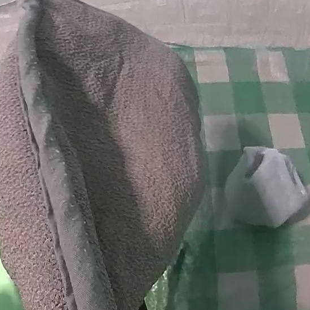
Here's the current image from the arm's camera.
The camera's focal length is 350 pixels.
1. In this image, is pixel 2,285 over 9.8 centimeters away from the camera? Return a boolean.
True
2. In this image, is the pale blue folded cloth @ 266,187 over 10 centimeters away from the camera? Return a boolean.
True
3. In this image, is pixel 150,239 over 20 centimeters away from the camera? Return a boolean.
False
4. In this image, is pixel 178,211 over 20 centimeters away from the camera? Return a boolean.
False
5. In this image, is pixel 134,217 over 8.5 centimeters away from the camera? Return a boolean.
True
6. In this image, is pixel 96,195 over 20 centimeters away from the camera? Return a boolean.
False
